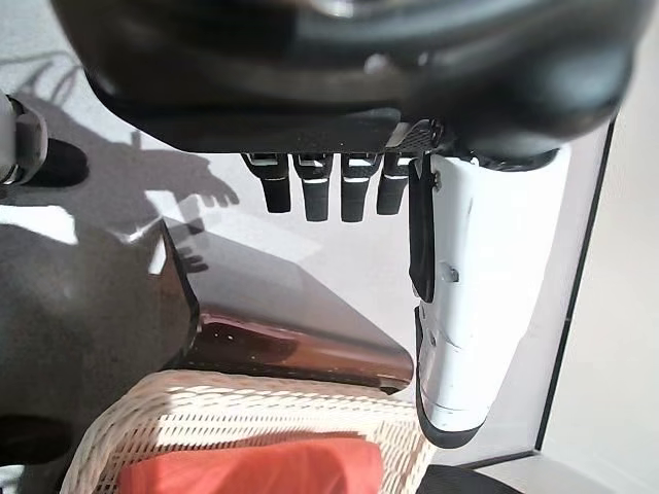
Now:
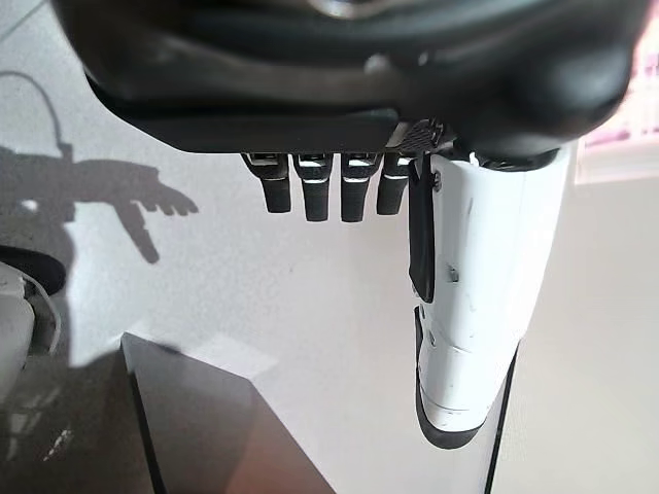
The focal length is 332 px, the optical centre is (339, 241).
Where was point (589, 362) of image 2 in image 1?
out of view
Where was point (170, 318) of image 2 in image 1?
[205, 203]
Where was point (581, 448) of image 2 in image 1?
out of view
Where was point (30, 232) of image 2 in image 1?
[43, 116]
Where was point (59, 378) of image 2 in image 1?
[111, 261]
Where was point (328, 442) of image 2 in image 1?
[386, 323]
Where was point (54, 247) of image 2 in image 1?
[71, 131]
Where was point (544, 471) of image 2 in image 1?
[618, 349]
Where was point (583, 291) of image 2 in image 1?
out of view
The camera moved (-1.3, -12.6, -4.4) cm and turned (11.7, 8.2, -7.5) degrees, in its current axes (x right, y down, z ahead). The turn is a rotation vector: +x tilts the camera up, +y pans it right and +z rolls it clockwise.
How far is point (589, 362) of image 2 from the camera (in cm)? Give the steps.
Match in image 1: out of view, so can't triangulate
Depth by eye: about 147.3 cm
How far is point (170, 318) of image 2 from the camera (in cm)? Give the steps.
Match in image 1: (205, 203)
Lens distortion: small
With the camera's turn undone = (205, 203) rotated by (-11.7, -8.2, 7.5) degrees = (149, 249)
Disparity in y = 249 - 318 = -69 px
Pixels from centre = 249 - 241 = 8 px
Depth = (focal length * move down - pixels from centre * move ahead) / disparity = (332 * (-12.6) - 8 * (-4.4)) / (-69) = (-4183.2 - (-35.2)) / (-69) = -4148 / (-69) = 60.1 cm
